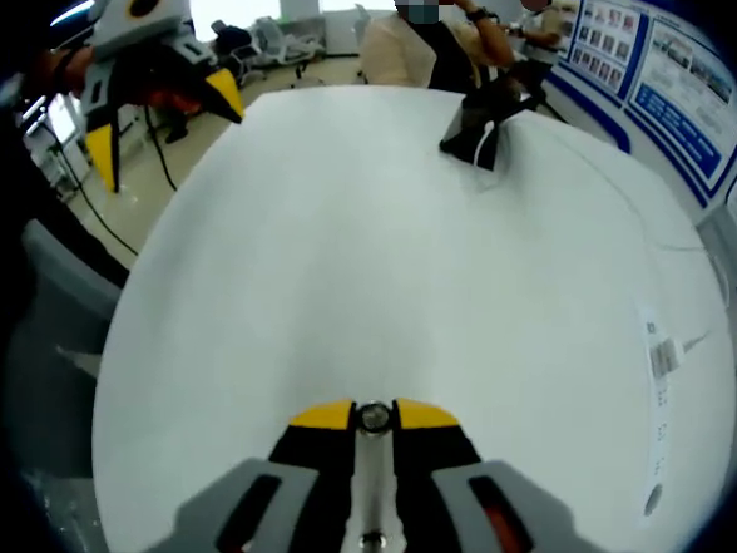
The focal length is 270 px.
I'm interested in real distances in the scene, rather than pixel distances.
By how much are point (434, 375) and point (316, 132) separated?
0.326 metres

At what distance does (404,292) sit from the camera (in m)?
0.193

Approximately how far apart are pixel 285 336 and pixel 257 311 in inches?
1.22

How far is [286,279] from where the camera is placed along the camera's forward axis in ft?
0.656

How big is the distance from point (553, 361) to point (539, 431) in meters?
0.056

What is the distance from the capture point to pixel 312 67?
2.807 metres

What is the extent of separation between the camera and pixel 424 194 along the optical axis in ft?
0.810

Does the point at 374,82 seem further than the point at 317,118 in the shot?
Yes

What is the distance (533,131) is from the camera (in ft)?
1.144

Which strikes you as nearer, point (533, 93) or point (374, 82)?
point (533, 93)

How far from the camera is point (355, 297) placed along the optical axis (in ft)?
0.627

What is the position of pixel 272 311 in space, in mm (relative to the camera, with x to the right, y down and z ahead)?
(-71, 26, 186)

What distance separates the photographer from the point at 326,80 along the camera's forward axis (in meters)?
2.361

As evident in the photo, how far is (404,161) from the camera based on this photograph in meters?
0.277

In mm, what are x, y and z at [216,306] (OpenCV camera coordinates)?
(-123, 24, 187)

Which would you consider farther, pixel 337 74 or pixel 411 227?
pixel 337 74

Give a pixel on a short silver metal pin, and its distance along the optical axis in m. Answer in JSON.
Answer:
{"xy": [371, 419], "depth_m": 0.102}

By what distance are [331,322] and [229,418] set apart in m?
0.102
